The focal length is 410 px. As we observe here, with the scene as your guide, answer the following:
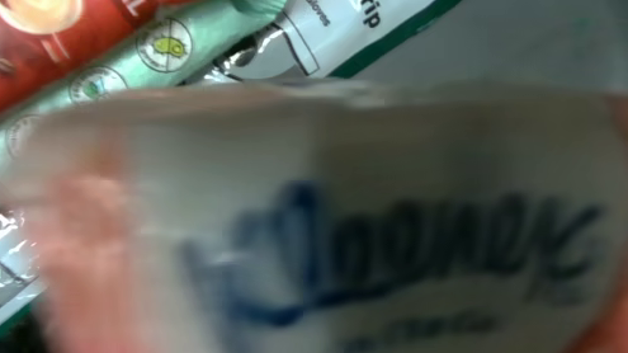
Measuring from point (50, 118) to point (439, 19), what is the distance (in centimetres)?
11.4

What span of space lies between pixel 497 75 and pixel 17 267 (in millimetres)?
162

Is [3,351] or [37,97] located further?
[3,351]

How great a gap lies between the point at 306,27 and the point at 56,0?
0.062 m

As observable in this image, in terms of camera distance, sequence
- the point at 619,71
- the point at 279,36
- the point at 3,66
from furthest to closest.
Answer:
the point at 619,71
the point at 279,36
the point at 3,66

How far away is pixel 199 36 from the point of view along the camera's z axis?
3.73 inches

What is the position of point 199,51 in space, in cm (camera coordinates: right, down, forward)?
(-2.8, -3.0, 9.8)

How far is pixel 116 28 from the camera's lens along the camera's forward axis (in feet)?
0.264

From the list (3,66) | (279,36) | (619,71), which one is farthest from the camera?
(619,71)

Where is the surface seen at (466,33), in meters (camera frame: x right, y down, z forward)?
(0.050, -0.047, 0.134)

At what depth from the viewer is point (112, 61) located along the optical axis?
0.089 meters

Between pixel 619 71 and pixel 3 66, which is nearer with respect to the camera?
pixel 3 66

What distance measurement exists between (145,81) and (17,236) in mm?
63

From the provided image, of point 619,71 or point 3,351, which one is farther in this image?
point 619,71

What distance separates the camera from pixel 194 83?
108mm

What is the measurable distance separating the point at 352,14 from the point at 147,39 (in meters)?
0.058

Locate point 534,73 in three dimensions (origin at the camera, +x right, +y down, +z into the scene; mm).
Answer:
(76, -36, 141)

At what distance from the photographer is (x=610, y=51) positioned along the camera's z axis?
0.472 ft

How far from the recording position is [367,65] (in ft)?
0.419

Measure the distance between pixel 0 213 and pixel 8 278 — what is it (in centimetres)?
2.0

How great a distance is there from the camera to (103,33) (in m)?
0.080

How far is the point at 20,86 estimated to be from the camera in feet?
0.263

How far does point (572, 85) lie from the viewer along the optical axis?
0.470 feet
